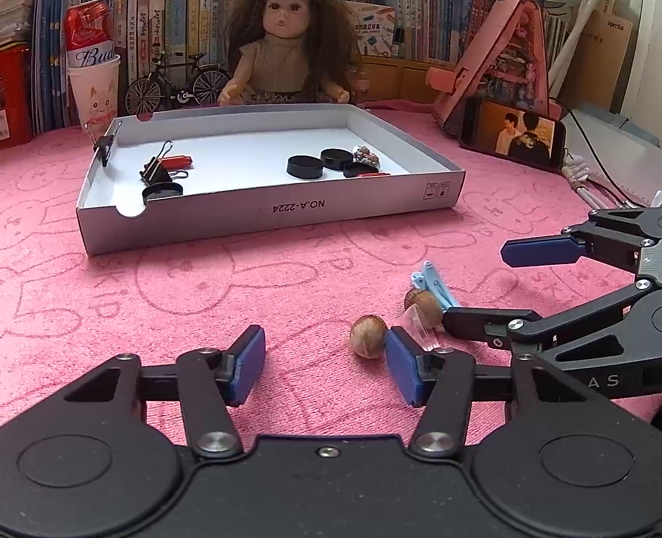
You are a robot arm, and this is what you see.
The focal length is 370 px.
How distant is point <182, 22> from point <622, 387> in centimeters?
approximately 64.6 cm
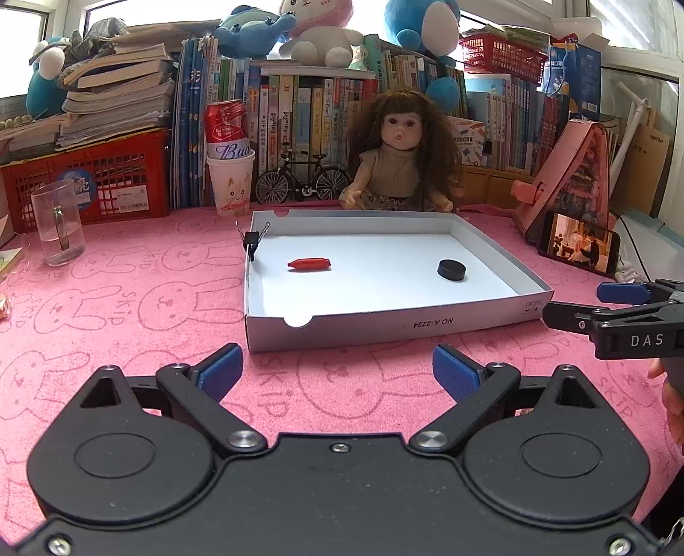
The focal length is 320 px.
How distant is point <551, 370> from point <517, 276> in centimeters?
approximately 13.7 cm
